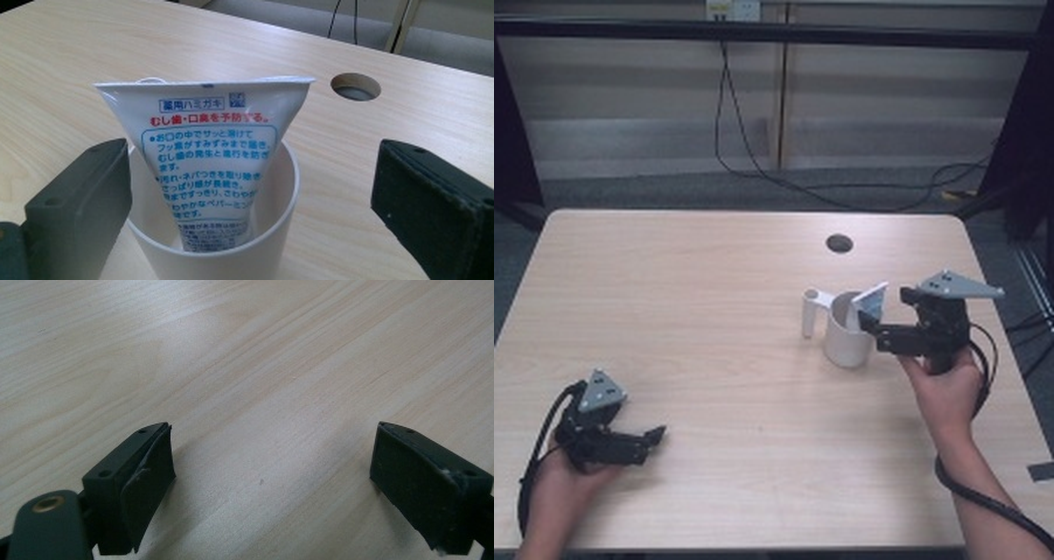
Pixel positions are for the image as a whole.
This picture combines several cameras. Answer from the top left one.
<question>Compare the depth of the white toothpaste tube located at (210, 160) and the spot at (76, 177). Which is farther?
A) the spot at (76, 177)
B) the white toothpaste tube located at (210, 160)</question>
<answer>B)</answer>
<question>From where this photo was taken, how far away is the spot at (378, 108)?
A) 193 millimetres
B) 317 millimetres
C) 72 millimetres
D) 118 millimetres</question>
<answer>B)</answer>
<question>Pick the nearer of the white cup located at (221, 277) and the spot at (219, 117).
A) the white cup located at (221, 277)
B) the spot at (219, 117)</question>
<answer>B)</answer>
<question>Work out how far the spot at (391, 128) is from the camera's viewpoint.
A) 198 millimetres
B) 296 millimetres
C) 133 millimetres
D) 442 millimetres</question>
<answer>B)</answer>
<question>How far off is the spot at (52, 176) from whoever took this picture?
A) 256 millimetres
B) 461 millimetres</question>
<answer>A)</answer>
